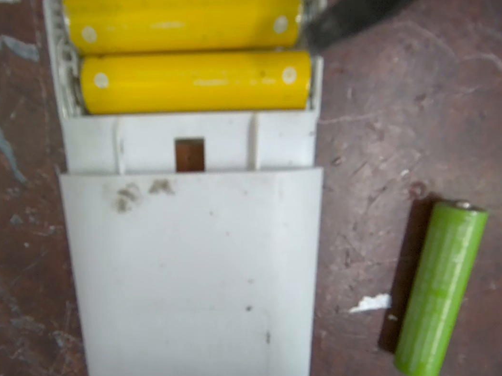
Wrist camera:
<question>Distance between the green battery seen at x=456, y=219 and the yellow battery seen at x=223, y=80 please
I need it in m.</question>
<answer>My estimate is 0.060m.</answer>
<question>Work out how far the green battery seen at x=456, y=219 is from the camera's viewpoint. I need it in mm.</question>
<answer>About 73mm from the camera.</answer>
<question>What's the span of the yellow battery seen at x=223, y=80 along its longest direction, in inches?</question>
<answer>Roughly 1.7in.</answer>
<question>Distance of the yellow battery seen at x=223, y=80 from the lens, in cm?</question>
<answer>The camera is 6.2cm from the yellow battery seen at x=223, y=80.</answer>
